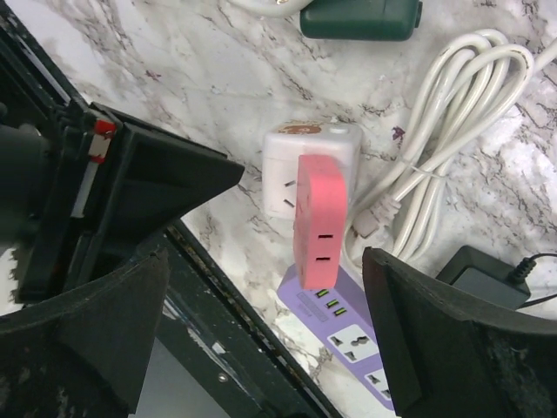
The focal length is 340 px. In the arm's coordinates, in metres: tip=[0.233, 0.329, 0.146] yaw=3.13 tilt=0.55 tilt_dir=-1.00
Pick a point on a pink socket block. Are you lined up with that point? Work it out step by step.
Pink socket block: pixel (322, 199)
Going straight down, the gripper lands at: (297, 215)
Offset right in the image: about 0.019 m
Offset up in the image: about 0.020 m
Image right, in the arm's axes = (cos(yaw), sin(yaw)) = (cos(3.13), sin(3.13)) = (-1.000, 0.012)
Image up, in the arm's axes = (-sin(yaw), cos(yaw)) = (-0.012, -1.000)
Move = offset right * image right + offset up * image up = 0.019 * (-1.000, 0.012) + 0.020 * (-0.012, -1.000) = (-0.019, -0.020) m
Target = tip + move = (0.233, 0.329) + (-0.019, -0.020) = (0.214, 0.309) m
Distance to move = sqrt((-0.019)^2 + (-0.020)^2) = 0.028 m
Lined up (within 0.02 m)? 0.028 >= 0.02, so no
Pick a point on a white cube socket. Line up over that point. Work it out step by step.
White cube socket: pixel (297, 138)
Going straight down, the gripper lands at: (297, 215)
Offset right in the image: about -0.008 m
Offset up in the image: about 0.036 m
Image right, in the arm's axes = (cos(yaw), sin(yaw)) = (cos(3.13), sin(3.13)) = (-1.000, 0.012)
Image up, in the arm's axes = (-sin(yaw), cos(yaw)) = (-0.012, -1.000)
Move = offset right * image right + offset up * image up = -0.008 * (-1.000, 0.012) + 0.036 * (-0.012, -1.000) = (0.008, -0.036) m
Target = tip + move = (0.233, 0.329) + (0.008, -0.036) = (0.241, 0.293) m
Distance to move = sqrt(0.008^2 + (-0.036)^2) = 0.037 m
Already lined up (within 0.02 m)? 0.037 >= 0.02, so no
